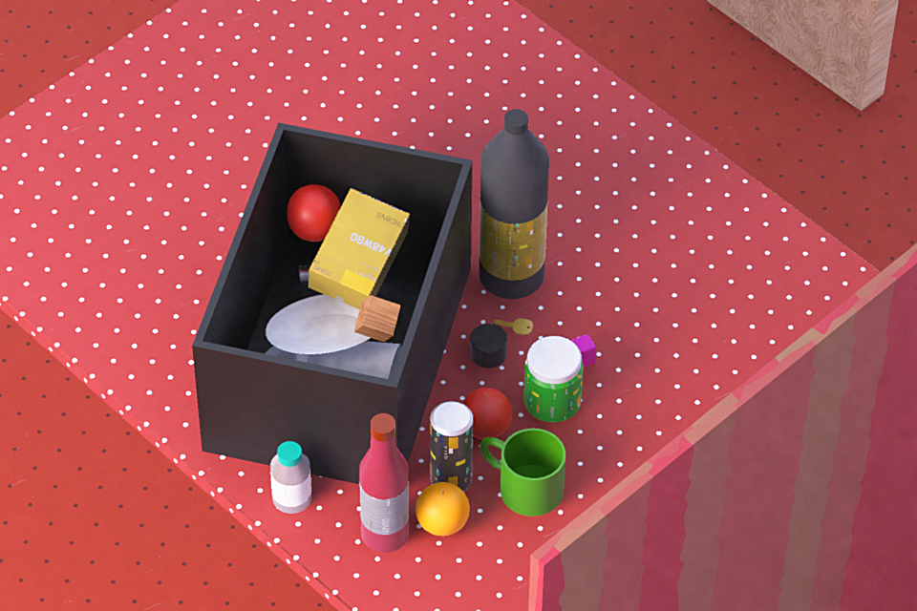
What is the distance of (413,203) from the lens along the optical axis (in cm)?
425.1

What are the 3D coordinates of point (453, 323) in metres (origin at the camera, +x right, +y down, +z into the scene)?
(-0.007, 0.023, 4.282)

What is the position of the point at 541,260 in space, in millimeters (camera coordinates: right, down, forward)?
(109, -60, 4278)

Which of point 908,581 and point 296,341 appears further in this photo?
point 908,581

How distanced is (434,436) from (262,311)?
38.2cm

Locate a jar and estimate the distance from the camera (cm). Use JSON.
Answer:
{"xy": [553, 379], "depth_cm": 410.8}

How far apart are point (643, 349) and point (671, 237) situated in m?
0.20

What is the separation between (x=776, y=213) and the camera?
4.41 meters

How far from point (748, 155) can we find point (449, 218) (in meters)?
1.52

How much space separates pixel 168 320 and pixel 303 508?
358mm

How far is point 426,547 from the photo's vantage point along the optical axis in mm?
4058

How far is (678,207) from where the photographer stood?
441.0 centimetres

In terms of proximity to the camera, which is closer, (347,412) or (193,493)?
(347,412)

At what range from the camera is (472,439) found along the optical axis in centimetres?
404.8

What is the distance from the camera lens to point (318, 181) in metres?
4.26

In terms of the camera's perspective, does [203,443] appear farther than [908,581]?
No

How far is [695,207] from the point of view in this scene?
4411mm

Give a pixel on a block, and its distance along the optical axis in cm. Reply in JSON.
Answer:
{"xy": [586, 349], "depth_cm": 421.1}

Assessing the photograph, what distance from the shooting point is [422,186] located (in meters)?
4.22
